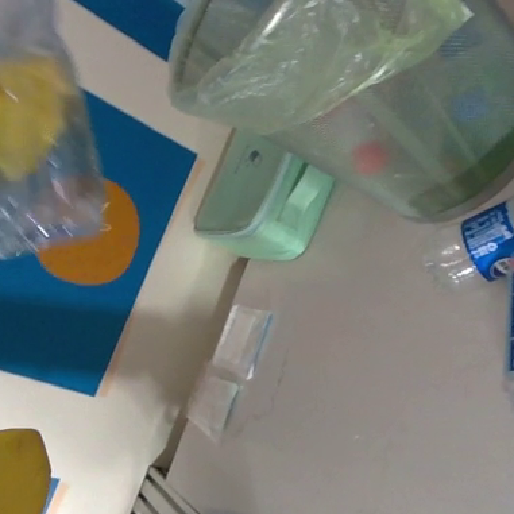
Counting only the direction the gripper points, the lined bin at (359, 65) is ahead of the jaw tips by 0.329 m.
From the hand's current position, the lined bin at (359, 65) is to the right.
